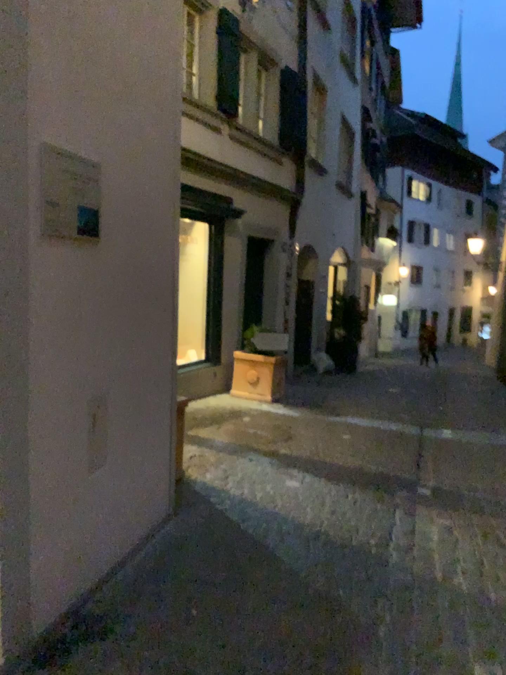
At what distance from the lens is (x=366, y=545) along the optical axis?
2.93 meters

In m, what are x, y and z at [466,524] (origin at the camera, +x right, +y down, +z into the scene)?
(1.24, 1.13, 3.28)

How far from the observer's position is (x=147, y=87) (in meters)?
2.54

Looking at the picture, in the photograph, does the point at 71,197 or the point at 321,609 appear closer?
the point at 71,197

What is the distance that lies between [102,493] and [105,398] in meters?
0.40

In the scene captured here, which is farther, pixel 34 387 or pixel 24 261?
pixel 34 387

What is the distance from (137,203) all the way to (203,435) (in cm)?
262

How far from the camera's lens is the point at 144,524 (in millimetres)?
2797

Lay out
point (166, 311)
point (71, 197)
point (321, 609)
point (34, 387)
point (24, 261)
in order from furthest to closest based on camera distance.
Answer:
point (166, 311) → point (321, 609) → point (71, 197) → point (34, 387) → point (24, 261)

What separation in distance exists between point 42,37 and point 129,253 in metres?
0.94

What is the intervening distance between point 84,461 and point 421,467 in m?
2.92

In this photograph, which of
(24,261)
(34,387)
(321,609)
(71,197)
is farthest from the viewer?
(321,609)

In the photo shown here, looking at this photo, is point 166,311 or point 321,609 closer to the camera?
point 321,609

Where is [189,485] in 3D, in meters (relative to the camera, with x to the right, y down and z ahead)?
(-0.40, 0.99, 3.60)

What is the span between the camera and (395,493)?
12.3 feet

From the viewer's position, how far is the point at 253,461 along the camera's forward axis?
4.16m

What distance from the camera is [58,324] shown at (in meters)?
1.96

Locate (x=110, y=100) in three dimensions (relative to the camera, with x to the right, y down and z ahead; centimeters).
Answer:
(-56, -91, 225)

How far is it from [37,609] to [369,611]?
4.23ft

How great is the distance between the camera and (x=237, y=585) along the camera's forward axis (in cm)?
243

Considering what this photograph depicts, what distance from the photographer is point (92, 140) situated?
6.93 ft

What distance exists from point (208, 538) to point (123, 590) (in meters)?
0.63

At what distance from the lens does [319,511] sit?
3334mm
